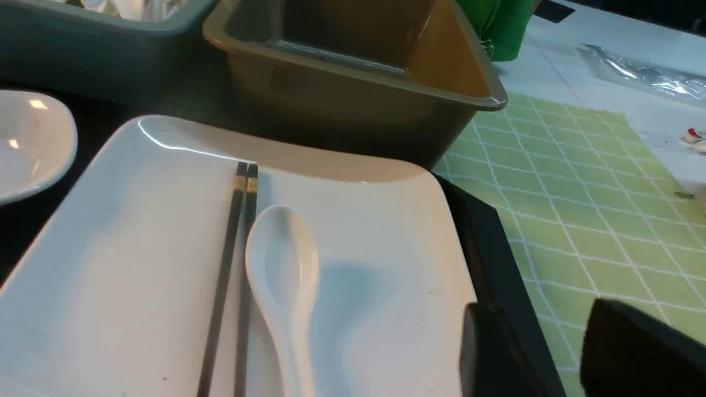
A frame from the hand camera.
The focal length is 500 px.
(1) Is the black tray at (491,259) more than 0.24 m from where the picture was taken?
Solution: yes
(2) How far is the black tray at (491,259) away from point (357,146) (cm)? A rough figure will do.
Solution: about 15 cm
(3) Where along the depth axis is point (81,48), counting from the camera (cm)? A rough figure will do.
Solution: about 35 cm
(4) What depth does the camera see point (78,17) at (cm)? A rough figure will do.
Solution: about 33 cm
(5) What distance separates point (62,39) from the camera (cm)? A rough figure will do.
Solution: about 35 cm
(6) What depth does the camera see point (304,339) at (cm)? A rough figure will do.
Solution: about 27 cm
